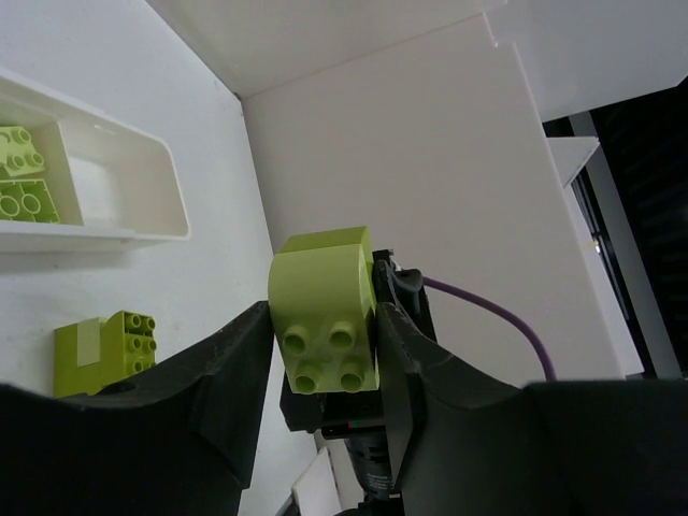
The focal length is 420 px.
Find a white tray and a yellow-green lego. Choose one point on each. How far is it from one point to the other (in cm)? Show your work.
White tray: at (111, 174), depth: about 39.2 cm
Yellow-green lego: at (320, 295), depth: about 13.6 cm
Offset across the image: about 23.2 cm
Depth offset = 39.2 - 13.6 = 25.6 cm
Distance = sqrt(offset across the image^2 + depth offset^2) = sqrt(23.2^2 + 25.6^2) = 34.5 cm
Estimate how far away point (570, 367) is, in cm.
72.1
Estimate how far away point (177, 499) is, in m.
0.07
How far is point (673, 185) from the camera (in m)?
2.91
